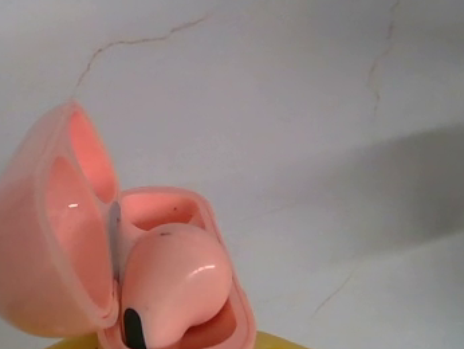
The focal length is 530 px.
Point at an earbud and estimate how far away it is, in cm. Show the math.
Location: (177, 275)
Edges: (121, 288), (229, 288)
Span in pixels = 229 - 121 = 108 px
Physical span ~ 1.5 cm
Depth = focal length * physical span / span in pixels = 530 * 1.5 / 108 = 7.4 cm
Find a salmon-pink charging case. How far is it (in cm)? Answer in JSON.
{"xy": [52, 239], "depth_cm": 6.7}
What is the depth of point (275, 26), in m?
0.314
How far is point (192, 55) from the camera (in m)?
0.289
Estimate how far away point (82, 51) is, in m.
0.277
